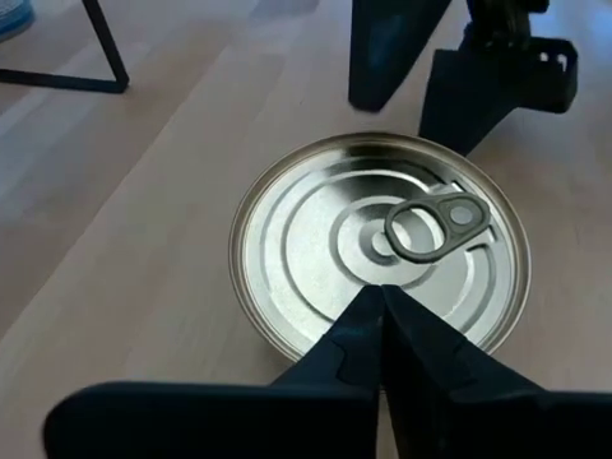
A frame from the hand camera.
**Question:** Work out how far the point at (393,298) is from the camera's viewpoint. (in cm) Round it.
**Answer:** Around 9 centimetres

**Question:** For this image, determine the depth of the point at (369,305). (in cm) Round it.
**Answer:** Around 9 centimetres

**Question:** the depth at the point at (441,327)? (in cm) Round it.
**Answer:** Around 8 centimetres

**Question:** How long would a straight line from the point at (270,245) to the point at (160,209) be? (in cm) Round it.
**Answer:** Around 12 centimetres

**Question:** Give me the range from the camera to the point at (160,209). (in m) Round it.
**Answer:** Around 0.23 metres

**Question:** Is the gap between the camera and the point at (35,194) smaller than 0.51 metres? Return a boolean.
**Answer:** True

